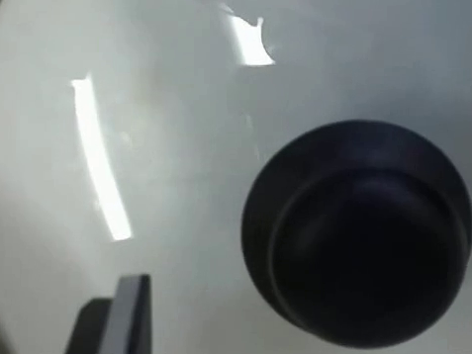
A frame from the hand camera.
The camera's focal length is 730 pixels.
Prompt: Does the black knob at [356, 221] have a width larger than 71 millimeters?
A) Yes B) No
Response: B)

